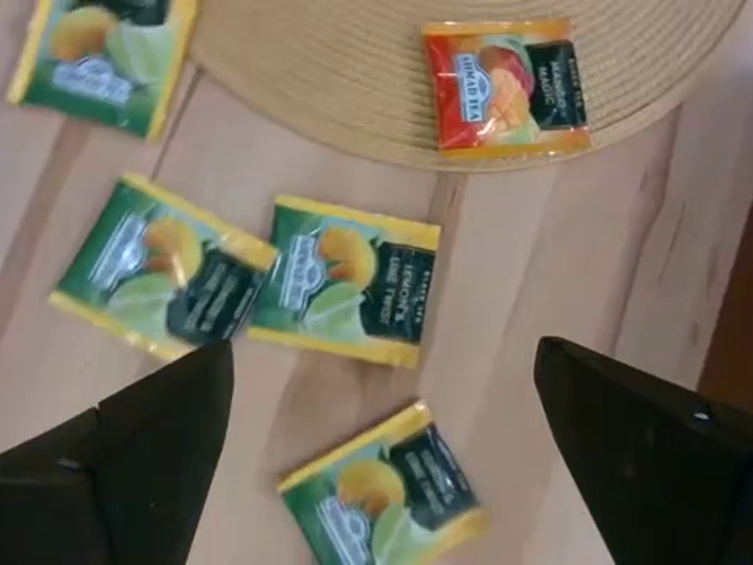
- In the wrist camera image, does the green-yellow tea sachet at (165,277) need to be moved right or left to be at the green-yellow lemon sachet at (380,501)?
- Right
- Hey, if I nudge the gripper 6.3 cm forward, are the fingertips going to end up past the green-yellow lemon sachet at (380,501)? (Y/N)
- N
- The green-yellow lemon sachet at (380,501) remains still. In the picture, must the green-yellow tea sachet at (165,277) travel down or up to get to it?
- Down
